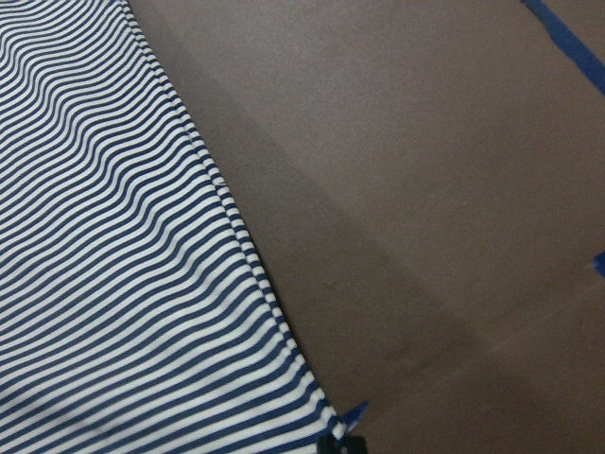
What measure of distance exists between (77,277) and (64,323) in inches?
0.99

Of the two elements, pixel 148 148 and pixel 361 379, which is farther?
pixel 148 148

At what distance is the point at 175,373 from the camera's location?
208 mm

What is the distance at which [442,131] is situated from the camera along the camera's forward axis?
0.723ft

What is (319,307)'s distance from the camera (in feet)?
0.702

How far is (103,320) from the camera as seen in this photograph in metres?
0.228

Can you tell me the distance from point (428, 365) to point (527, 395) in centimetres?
4.2

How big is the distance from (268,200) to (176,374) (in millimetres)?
96

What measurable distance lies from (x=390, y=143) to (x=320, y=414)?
134 mm

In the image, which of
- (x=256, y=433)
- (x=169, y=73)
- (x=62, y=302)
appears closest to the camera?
(x=256, y=433)

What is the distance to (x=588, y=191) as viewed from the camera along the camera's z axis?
0.201 meters

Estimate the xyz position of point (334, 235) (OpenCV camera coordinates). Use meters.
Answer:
(0.015, 0.005, 0.220)

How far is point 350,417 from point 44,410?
152mm

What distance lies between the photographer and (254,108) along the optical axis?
24.4cm

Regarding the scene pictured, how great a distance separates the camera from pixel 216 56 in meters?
0.256

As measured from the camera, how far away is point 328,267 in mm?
217

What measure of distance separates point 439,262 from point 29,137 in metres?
0.249

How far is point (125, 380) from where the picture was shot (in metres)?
0.214

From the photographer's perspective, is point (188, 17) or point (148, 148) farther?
point (188, 17)

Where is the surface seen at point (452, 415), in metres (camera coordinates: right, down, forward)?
(0.065, 0.084, 0.192)

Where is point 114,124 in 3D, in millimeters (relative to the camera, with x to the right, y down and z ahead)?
(-109, -59, 253)

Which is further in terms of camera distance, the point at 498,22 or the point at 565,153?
the point at 498,22

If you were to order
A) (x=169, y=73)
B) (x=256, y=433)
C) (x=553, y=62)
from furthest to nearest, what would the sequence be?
(x=169, y=73), (x=553, y=62), (x=256, y=433)
